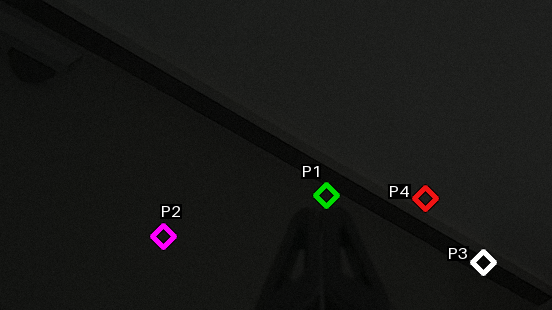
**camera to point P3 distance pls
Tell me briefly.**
92.3 cm, roughly.

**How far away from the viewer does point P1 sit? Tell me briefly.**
I'd estimate 88.7 cm.

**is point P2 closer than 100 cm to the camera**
Yes

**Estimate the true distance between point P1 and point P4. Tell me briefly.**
It comes to 19.9 cm.

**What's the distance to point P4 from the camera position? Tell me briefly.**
Close to 87.3 cm.

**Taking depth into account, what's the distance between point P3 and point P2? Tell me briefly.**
I'd say 67.6 cm.

